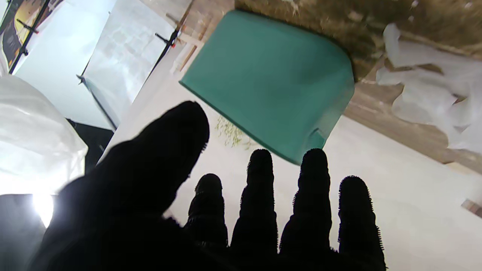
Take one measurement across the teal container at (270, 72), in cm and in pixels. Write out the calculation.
Real span ≈ 14.0 cm
Edge pixels: (241, 129), (306, 31)
Span in the image = √((306 - 241)² + (129 - 31)²) = 118 px
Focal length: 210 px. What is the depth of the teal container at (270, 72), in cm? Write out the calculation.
Depth = focal length × real span / span in the image = 210 × 14.0 / 118 = 24.9 cm
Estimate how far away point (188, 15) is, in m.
0.496
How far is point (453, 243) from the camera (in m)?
0.390
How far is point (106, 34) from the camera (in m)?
2.085
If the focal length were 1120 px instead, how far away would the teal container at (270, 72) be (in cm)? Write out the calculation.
Depth = focal length × real span / span in the image = 1120 × 14.0 / 118 = 132.9 cm
